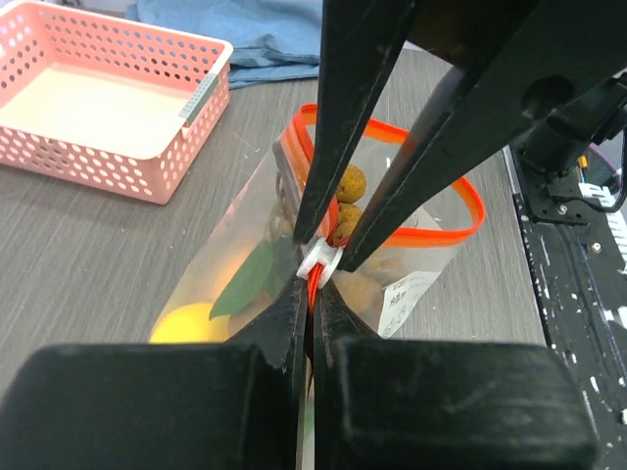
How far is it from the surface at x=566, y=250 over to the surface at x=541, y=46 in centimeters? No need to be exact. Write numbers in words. Forty-four centimetres.
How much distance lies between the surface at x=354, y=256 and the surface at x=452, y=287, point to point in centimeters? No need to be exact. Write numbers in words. Thirty centimetres.
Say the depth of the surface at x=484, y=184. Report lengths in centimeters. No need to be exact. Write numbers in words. Forty-eight centimetres.
